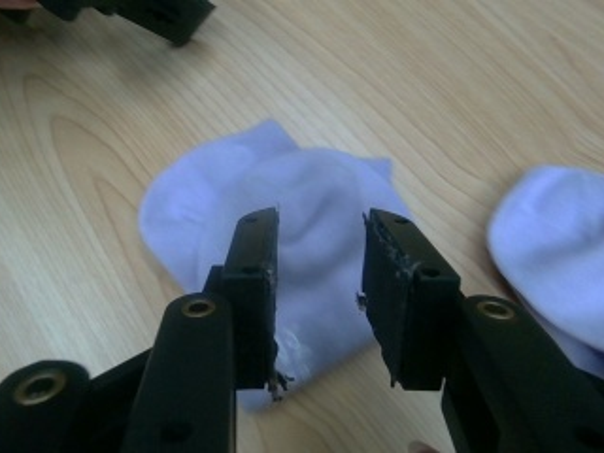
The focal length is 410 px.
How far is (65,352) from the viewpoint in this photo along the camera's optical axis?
140 millimetres

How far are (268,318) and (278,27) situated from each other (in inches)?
6.94

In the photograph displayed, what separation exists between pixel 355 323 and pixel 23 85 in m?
0.181

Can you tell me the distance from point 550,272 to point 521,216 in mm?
25

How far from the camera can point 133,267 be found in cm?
15.4

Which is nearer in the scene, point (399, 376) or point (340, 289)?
point (399, 376)

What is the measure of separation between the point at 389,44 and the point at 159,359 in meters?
0.198

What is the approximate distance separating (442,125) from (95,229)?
15.8 centimetres

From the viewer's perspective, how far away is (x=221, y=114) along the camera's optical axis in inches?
7.26

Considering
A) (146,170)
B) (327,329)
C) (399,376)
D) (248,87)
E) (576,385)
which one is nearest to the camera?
(576,385)

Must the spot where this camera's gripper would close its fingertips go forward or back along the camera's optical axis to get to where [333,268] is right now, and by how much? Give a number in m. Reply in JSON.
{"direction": "forward", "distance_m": 0.032}

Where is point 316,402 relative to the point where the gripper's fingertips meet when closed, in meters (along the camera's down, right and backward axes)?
(0.054, 0.002, -0.029)

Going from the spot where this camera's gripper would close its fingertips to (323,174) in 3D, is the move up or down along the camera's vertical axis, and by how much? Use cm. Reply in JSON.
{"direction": "up", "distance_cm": 2.6}

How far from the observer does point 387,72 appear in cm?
20.2

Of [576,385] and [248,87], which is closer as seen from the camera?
[576,385]

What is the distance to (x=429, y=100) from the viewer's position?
0.197 metres

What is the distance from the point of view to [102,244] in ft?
0.514

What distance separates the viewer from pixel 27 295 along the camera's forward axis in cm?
14.7

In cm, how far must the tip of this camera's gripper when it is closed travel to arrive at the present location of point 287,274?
3.2

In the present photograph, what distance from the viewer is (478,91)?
0.663ft

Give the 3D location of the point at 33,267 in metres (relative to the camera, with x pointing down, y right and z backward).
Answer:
(0.016, -0.103, -0.151)

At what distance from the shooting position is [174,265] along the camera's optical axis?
149 mm

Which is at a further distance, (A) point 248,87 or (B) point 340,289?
(A) point 248,87

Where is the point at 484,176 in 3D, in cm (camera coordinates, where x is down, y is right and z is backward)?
(-2.2, 7.9, -18.4)

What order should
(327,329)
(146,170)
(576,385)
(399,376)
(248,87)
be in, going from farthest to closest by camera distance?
(248,87)
(146,170)
(327,329)
(399,376)
(576,385)

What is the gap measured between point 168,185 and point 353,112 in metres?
0.090

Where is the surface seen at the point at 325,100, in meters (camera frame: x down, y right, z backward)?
(-0.059, 0.011, -0.192)
